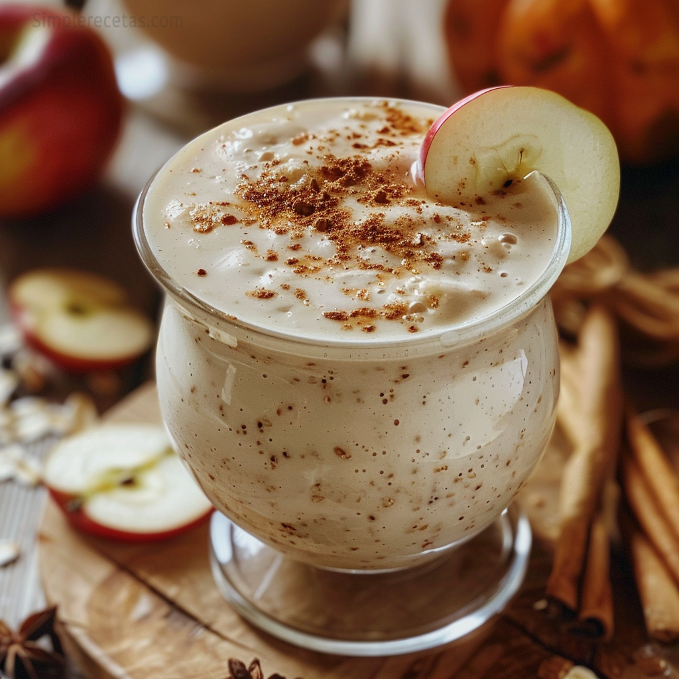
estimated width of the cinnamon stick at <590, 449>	12 millimetres
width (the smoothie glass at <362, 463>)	79 millimetres
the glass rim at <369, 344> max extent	82 millimetres
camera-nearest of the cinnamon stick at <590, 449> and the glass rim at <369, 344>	the glass rim
